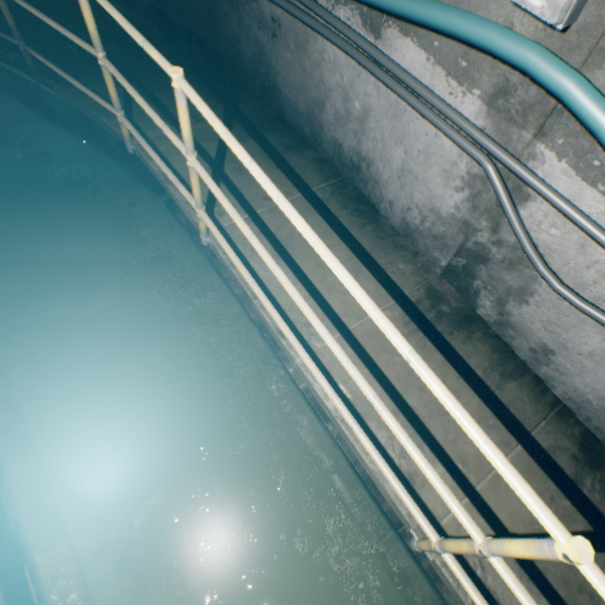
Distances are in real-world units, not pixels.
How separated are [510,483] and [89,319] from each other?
3613 mm

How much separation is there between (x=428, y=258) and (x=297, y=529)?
2324mm

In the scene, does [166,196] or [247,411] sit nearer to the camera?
[247,411]

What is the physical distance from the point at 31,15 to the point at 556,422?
6292mm

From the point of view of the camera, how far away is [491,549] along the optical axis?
4.69 feet

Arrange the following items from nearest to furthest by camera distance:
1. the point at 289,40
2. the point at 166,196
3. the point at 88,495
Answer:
the point at 88,495, the point at 289,40, the point at 166,196

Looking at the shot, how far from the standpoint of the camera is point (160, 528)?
292cm

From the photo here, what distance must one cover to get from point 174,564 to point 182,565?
0.19 ft

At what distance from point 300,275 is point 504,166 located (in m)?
1.52

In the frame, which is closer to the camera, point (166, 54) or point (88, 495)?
point (88, 495)

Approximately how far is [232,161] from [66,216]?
202 centimetres

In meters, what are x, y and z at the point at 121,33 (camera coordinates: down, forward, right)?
(-2.94, 4.34, -1.96)

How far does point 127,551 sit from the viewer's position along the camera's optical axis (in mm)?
2832

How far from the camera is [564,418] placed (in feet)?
8.40

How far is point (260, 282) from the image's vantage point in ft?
9.46

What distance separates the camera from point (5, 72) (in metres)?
4.62

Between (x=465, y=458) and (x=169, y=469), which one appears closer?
(x=465, y=458)

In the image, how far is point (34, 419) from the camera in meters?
3.22

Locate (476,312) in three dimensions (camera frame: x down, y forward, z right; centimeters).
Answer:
(7, 293, 134)

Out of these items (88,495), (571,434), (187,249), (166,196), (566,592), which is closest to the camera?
(566,592)

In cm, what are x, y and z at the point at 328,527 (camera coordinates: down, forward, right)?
(171, 300, 21)

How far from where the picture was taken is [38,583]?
2537mm

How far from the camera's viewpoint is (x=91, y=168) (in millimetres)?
4464
